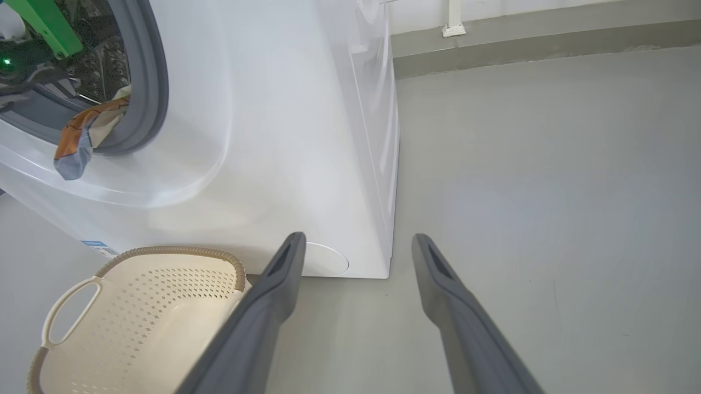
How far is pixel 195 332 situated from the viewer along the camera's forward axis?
1.483 ft

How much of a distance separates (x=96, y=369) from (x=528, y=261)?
2.219 feet

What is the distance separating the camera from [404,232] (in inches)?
19.05

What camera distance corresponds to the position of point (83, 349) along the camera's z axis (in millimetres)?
374

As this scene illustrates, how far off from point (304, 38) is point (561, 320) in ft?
1.421

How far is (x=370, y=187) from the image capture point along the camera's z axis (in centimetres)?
28.1

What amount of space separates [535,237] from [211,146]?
0.478m

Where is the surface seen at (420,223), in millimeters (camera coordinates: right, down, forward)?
(128, 46, 491)

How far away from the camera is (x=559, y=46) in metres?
0.747

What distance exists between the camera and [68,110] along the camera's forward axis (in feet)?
1.082

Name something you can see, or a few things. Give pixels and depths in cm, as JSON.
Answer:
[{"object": "cloth", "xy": [76, 143], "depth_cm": 27.3}, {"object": "washing machine", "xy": [262, 137], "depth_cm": 23.3}, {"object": "grey gasket", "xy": [156, 82], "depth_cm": 22.8}]

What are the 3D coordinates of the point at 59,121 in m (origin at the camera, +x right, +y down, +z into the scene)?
(-0.361, -0.096, 0.312)

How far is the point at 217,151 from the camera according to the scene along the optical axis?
0.267 metres

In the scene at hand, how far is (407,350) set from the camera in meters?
0.357

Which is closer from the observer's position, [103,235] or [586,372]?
[586,372]

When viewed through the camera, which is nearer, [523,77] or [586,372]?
[586,372]

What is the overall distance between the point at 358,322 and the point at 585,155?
0.536 m

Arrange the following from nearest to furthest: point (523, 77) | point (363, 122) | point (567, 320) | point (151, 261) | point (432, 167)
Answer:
point (363, 122) → point (567, 320) → point (151, 261) → point (432, 167) → point (523, 77)
